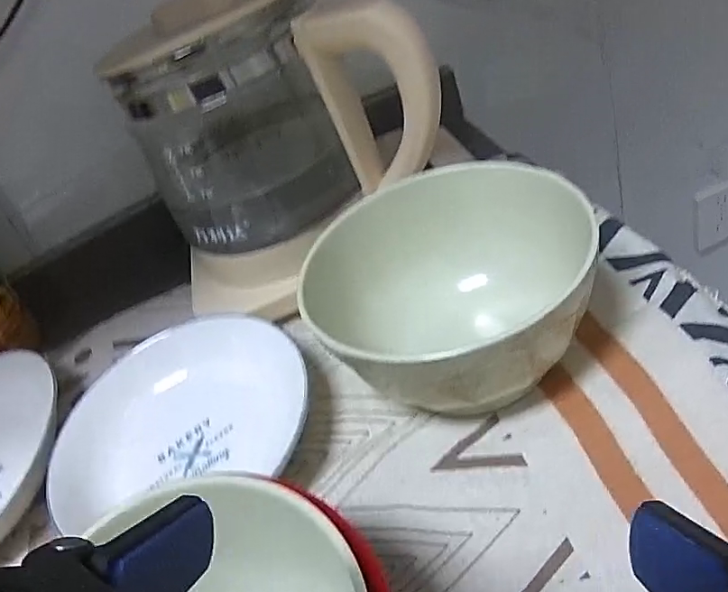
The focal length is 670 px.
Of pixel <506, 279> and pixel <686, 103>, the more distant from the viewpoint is pixel <686, 103>.
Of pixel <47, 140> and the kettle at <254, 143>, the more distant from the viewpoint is pixel <47, 140>.
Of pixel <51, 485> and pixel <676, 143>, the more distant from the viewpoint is pixel <676, 143>.
